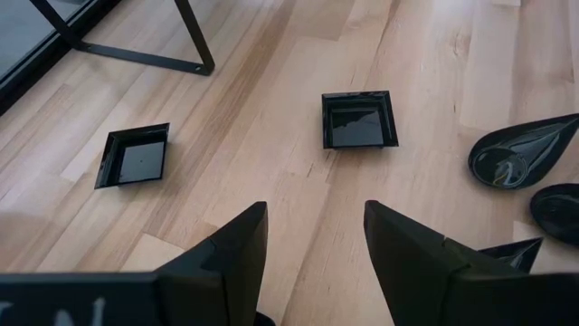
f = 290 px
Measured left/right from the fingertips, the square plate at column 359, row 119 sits 0.052 m right.
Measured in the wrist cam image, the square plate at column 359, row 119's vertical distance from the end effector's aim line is 0.003 m up.
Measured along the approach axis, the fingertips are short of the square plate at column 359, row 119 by 0.174 m.
